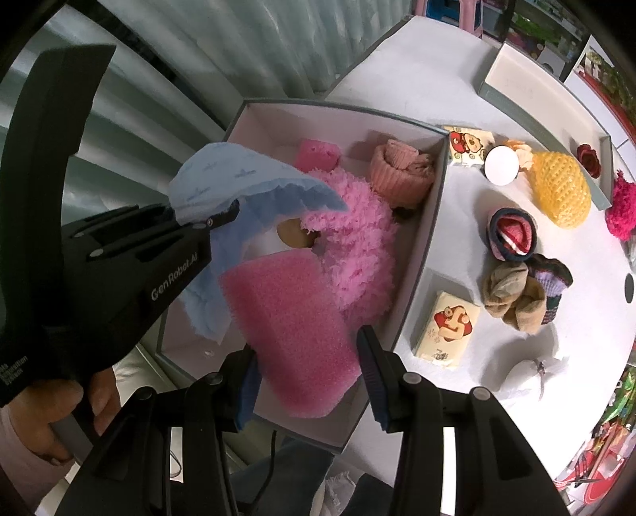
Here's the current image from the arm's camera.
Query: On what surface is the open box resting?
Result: The open box is resting on a white table.
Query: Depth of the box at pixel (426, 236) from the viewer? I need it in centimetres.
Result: 16.4 centimeters
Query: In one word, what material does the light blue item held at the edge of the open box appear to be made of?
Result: Fabric
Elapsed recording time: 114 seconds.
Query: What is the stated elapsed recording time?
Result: 114 seconds
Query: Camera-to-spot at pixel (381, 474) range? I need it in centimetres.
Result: 23.5 centimeters
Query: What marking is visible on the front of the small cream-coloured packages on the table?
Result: A red cartoon bear
